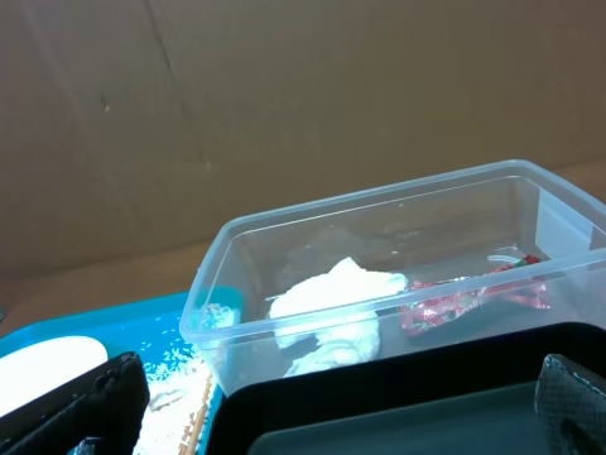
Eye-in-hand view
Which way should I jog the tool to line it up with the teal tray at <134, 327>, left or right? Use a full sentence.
Relative to my fingers, the teal tray at <134, 327> is on my left.
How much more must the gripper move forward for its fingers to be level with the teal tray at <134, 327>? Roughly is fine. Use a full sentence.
Looking down the gripper's axis, the fingertips are behind the teal tray at <134, 327> by 29 centimeters.
